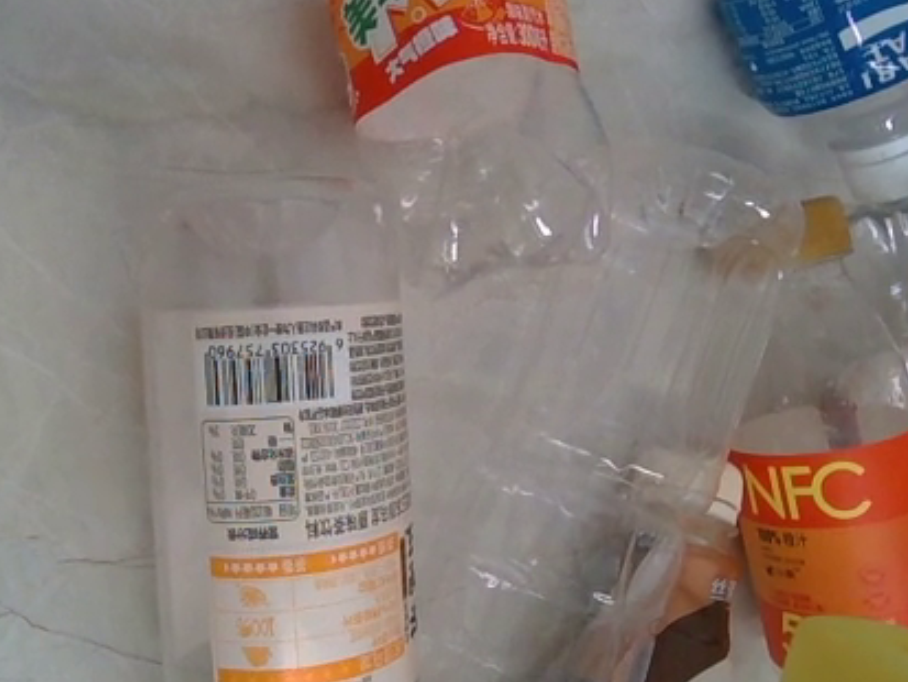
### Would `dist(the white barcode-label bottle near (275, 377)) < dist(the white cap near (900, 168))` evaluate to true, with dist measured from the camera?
yes

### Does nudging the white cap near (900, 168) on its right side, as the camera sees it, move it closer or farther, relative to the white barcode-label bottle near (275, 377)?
closer

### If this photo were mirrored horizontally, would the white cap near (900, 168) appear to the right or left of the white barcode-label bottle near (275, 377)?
left

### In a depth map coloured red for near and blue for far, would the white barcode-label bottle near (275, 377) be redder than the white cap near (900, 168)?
yes

